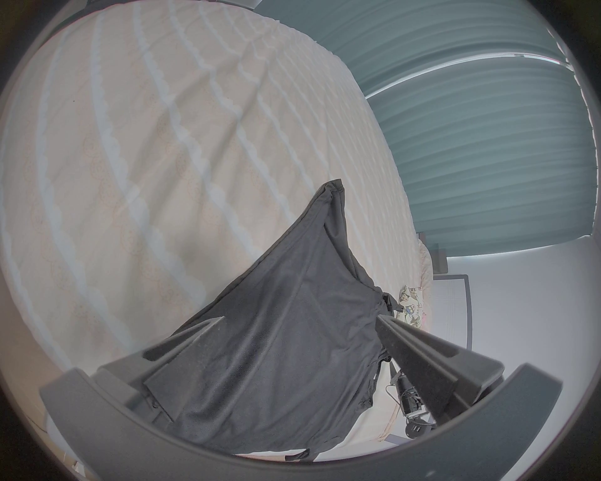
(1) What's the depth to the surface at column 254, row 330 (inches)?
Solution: 6.5 inches
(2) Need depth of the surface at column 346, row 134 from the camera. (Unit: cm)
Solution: 42.0 centimeters
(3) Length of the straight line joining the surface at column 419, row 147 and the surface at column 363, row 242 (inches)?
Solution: 51.7 inches
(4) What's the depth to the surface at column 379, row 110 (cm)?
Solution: 102.3 centimeters
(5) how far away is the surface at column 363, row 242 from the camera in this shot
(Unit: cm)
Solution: 38.8 centimeters
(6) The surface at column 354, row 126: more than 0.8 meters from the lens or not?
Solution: No
